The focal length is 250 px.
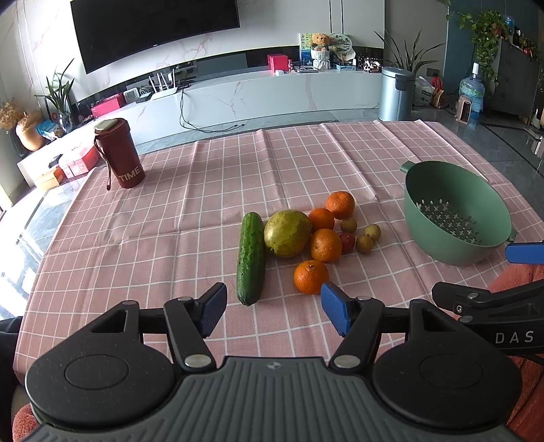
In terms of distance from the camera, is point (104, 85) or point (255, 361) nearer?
point (255, 361)

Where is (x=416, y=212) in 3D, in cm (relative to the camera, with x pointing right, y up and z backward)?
(18.6, 1.9, -29.2)

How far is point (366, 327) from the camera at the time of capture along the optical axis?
7.6 cm

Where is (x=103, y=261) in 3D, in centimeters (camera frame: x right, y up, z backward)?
(-29.9, -6.0, -37.2)

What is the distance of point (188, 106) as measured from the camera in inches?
60.35

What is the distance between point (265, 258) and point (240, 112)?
1573 millimetres

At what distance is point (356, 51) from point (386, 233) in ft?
6.410

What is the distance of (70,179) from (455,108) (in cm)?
346.3

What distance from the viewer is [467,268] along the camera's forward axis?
302mm

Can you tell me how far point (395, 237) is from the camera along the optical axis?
35.7 cm

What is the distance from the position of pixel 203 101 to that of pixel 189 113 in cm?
13.1

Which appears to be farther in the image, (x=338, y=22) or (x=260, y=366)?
(x=338, y=22)

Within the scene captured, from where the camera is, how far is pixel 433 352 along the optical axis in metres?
0.056

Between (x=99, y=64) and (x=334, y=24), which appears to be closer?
(x=99, y=64)

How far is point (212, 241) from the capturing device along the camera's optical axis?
15.16 inches

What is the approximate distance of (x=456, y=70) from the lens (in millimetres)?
1707

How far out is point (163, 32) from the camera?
47.70 inches
